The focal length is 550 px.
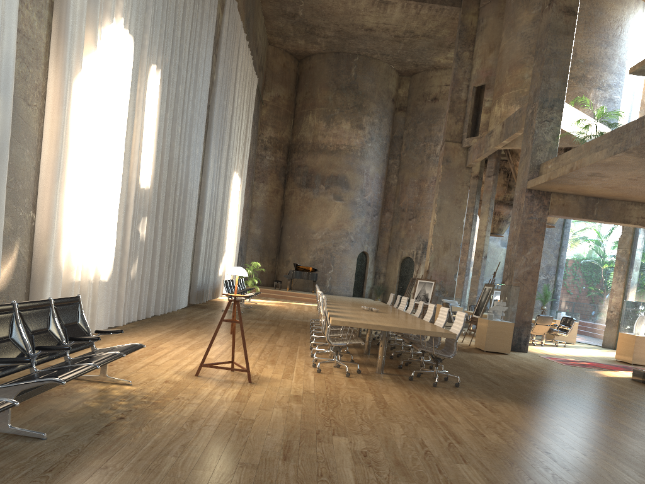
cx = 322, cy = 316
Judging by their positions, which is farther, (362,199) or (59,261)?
(362,199)

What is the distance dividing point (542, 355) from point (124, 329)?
936 cm

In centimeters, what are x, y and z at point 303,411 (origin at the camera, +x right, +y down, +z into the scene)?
(-18, 90, 528)

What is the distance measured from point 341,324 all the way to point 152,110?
542 centimetres

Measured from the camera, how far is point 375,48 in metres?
24.8

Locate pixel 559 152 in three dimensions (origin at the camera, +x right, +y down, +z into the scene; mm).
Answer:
(7034, -4882, 16418)

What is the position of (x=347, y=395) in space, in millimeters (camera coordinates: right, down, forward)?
(279, 881, 6209)

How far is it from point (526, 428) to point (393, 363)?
3.47 m

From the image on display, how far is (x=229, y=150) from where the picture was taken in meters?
17.3

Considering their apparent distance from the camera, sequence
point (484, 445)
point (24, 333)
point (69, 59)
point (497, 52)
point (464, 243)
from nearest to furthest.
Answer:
point (24, 333)
point (484, 445)
point (69, 59)
point (497, 52)
point (464, 243)

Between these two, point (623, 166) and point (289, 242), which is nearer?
point (623, 166)

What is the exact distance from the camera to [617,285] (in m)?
17.7

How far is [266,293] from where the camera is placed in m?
24.1

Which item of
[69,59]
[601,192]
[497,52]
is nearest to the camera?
[69,59]

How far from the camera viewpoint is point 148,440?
3.93 m

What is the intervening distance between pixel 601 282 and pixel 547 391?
1231 inches

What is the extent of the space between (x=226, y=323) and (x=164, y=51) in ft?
17.5

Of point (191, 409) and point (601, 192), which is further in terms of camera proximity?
point (601, 192)

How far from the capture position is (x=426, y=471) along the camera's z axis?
3992 millimetres

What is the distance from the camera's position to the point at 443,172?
1982 centimetres

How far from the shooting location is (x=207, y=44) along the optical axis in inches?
501

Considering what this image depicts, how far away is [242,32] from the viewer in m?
17.3

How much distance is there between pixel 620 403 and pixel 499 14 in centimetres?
1583
